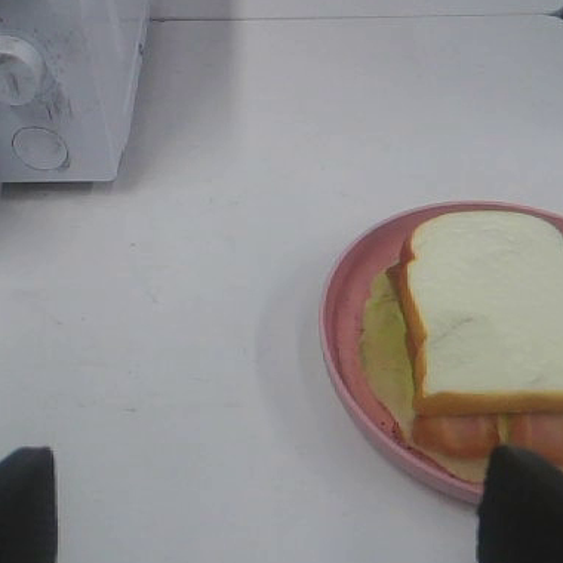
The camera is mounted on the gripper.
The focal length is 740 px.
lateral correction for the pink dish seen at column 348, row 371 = right
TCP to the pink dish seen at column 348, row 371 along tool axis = 274 mm
